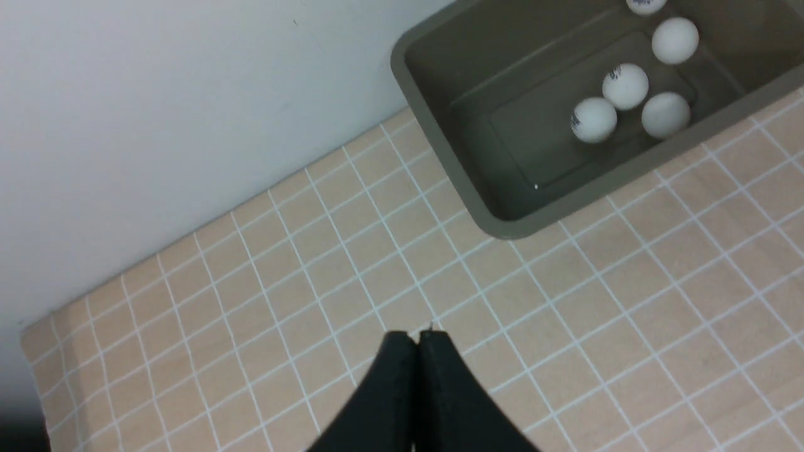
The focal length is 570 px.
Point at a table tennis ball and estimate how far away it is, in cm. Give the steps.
Pixel: (593, 123)
Opposite edges: (577, 136), (610, 104)
Span in the image = sqrt((610 - 577)^2 + (136 - 104)^2) = 46 px
Physical span: about 4.0 cm
Depth = focal length * physical span / span in the image = 570 * 4.0 / 46 = 49.6 cm
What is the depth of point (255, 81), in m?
0.51
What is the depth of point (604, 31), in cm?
57.6
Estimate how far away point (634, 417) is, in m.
0.46
